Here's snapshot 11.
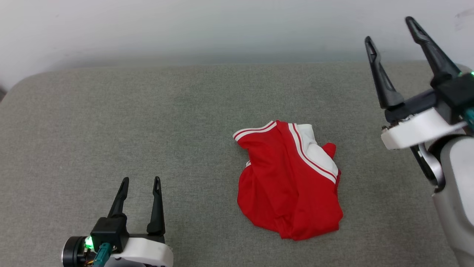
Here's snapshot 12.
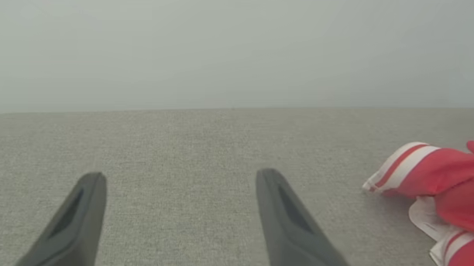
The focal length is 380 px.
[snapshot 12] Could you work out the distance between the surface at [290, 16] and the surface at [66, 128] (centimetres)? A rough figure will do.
38 cm.
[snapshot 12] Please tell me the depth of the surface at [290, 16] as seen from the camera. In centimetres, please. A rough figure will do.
61 cm.
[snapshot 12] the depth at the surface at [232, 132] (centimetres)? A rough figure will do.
40 cm.
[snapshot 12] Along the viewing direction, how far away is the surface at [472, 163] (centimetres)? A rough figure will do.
23 cm.
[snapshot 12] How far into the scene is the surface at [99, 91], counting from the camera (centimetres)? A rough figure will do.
62 cm.
